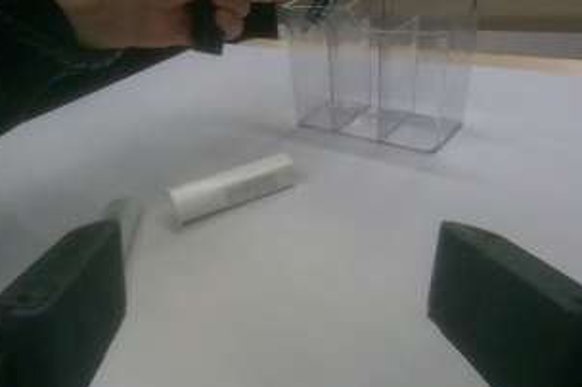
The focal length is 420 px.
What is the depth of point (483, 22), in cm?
145.0
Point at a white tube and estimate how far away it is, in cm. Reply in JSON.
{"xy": [221, 190], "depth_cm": 28.2}
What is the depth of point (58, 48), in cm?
27.1
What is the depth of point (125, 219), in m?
0.284
